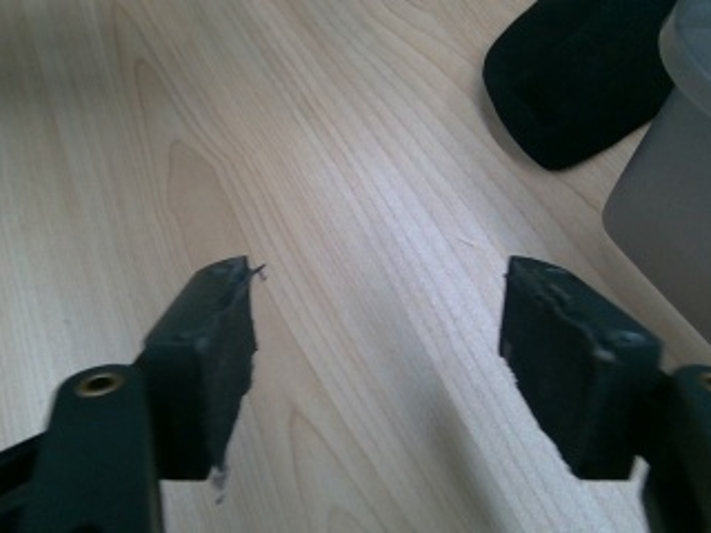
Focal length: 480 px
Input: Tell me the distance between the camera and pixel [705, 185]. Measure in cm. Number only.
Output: 12.4
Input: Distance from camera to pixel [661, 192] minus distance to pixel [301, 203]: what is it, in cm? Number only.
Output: -4.9
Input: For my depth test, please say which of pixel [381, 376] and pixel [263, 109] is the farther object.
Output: pixel [263, 109]
